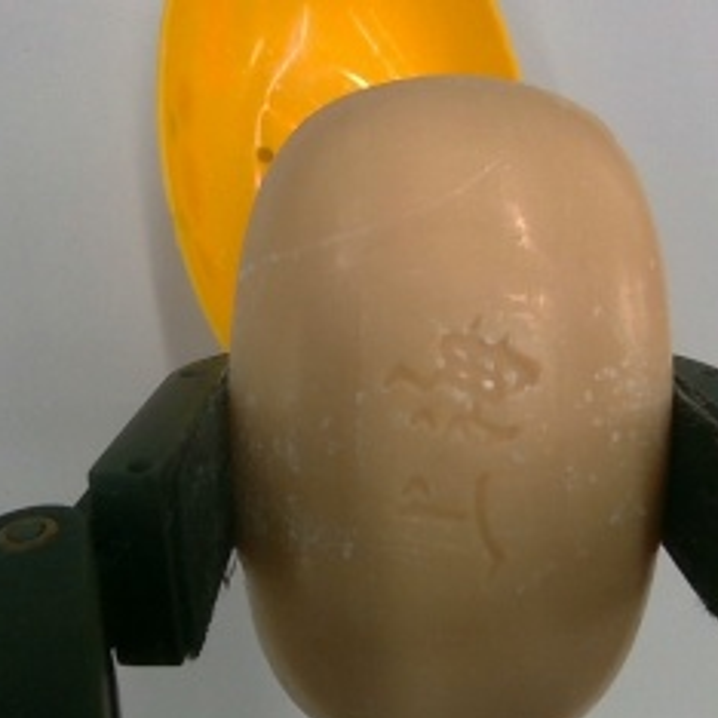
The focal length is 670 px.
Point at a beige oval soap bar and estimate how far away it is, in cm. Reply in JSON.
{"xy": [449, 345], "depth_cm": 7.4}
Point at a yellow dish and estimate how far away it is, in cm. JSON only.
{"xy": [262, 59], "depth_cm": 17.7}
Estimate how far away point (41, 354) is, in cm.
17.4
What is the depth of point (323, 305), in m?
0.076
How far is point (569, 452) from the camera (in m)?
0.078
